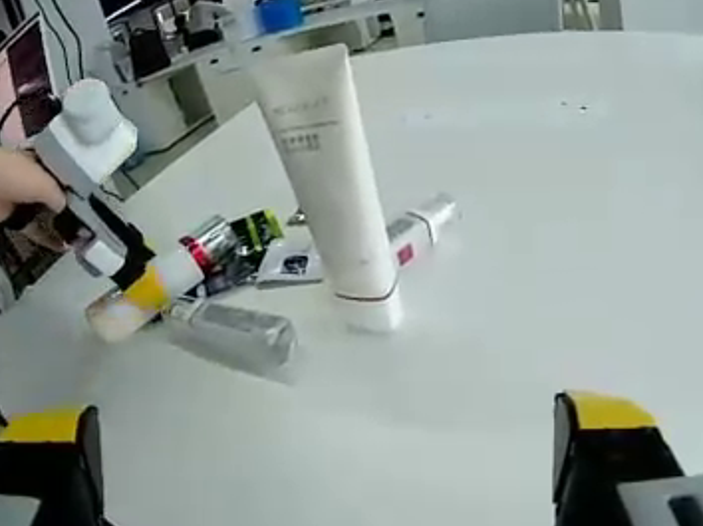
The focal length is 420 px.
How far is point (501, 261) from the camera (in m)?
0.298
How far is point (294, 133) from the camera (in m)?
0.218
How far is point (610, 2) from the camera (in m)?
1.912
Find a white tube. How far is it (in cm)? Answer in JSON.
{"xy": [310, 104], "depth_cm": 20.7}
